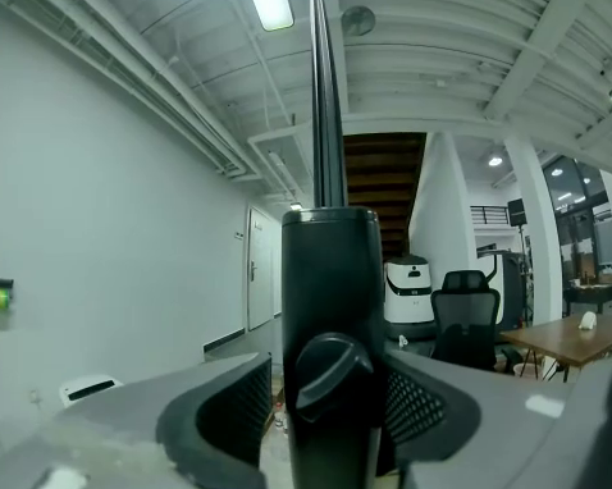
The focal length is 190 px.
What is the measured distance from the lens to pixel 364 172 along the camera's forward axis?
246.2 centimetres

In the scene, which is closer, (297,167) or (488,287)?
(488,287)

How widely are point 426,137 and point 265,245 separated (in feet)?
10.165

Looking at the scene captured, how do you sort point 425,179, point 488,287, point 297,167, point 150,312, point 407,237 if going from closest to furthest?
point 488,287 → point 150,312 → point 425,179 → point 297,167 → point 407,237

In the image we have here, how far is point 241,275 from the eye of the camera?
9.242 feet

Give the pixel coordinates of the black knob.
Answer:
(329, 374)

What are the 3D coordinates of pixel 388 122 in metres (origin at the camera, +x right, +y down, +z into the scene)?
(0.808, -1.227, 1.657)

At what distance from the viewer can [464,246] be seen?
1.533 m

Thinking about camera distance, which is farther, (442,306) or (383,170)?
(383,170)

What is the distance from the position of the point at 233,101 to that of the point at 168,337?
7.913 feet

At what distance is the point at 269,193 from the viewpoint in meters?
3.577

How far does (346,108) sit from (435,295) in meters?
1.822

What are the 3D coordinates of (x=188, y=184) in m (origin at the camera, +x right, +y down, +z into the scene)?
(-1.291, -0.664, 1.919)

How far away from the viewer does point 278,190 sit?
3.400m

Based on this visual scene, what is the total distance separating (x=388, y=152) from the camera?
2.218m

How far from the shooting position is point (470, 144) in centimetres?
376.5

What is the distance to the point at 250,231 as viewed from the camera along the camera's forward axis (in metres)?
3.100

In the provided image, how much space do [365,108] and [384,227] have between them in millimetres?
1863
